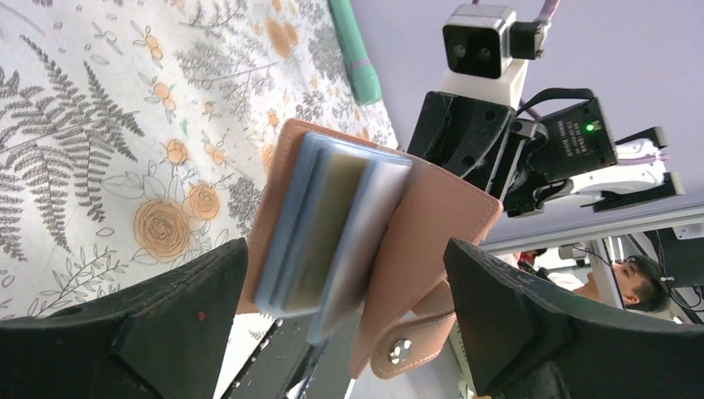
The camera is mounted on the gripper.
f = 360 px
Question: Should you shift left or right to be lined up with the card holder at pixel (446, 209)?
Answer: right

Question: Give me the range from the camera to the card holder at pixel (446, 209).
Answer: 16.0cm

